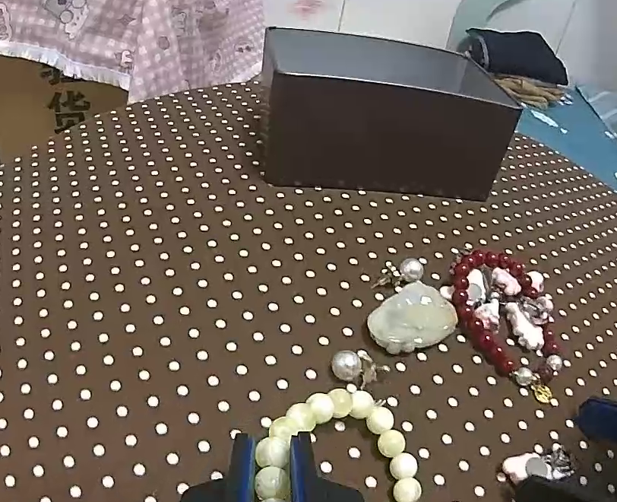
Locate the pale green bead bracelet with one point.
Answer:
(373, 429)

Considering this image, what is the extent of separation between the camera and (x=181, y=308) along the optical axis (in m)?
0.192

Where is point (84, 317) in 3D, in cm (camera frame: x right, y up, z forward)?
(-9.4, -2.6, 18.1)

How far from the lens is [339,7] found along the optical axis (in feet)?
4.776

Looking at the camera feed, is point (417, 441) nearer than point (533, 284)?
Yes

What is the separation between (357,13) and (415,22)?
202mm

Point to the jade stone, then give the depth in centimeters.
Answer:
(411, 315), 19.4 centimeters

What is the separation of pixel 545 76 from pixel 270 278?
1.473 metres

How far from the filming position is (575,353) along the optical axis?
0.206 meters

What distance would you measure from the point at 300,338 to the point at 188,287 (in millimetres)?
55

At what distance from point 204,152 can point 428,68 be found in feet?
0.560

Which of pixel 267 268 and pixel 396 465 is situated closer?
pixel 396 465

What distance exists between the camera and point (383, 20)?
148.7cm

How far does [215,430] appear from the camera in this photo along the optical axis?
0.153m

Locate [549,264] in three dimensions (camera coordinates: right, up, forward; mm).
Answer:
(144, -3, 255)

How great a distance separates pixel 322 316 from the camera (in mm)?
199

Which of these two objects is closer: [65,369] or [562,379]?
[65,369]

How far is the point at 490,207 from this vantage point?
28.8 cm

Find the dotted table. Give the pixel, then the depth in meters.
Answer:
(92, 338), 0.173 meters

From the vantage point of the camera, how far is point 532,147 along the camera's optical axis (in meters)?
0.379
